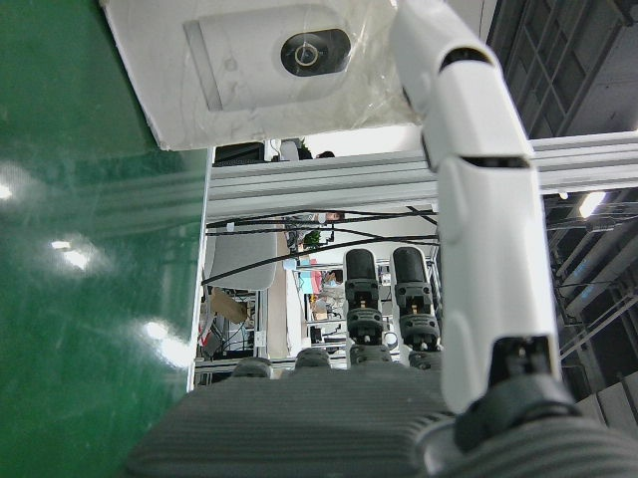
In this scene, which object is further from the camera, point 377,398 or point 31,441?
point 31,441

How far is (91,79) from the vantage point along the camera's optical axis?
18.8cm

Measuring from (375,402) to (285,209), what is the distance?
1.449 ft

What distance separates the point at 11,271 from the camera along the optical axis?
12.8cm

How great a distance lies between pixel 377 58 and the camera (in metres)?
0.215

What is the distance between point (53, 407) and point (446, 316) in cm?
12.5

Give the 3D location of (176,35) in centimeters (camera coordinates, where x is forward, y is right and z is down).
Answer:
(20.7, -6.4, -9.3)

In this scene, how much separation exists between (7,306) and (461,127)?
0.125m

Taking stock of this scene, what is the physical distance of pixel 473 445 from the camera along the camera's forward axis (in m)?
0.073

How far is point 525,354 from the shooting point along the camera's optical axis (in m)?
0.072

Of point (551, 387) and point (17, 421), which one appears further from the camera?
point (17, 421)

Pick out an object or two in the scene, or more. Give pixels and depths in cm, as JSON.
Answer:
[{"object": "box", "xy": [270, 60], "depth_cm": 21.8}]

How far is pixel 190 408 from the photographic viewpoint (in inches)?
3.65

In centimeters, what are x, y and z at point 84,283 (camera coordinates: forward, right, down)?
(16.6, -8.5, 1.5)

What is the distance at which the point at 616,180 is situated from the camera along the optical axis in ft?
1.655

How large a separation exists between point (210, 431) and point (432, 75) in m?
0.082

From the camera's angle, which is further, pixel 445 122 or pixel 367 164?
pixel 367 164

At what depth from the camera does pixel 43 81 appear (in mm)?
151
